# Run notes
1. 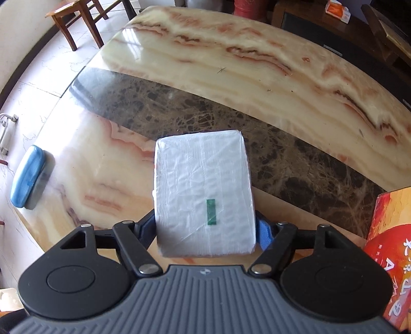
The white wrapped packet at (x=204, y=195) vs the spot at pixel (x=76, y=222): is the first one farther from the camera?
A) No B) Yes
A
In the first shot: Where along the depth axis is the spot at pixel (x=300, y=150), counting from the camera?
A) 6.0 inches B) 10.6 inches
B
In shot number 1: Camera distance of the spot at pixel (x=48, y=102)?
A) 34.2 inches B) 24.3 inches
A
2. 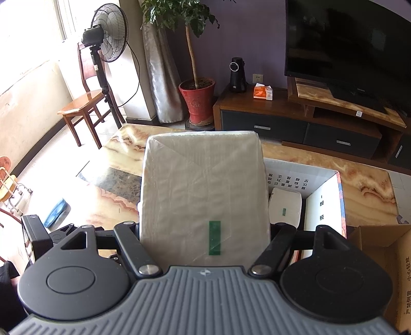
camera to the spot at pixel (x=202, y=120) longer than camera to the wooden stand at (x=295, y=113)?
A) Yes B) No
A
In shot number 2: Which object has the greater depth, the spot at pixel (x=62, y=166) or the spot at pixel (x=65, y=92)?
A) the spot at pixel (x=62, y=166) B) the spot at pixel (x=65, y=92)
B
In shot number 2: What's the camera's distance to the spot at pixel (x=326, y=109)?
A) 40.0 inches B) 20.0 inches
A
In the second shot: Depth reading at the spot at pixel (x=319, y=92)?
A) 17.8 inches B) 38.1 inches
B
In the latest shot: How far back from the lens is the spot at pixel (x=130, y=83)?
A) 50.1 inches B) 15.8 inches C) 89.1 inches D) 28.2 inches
A
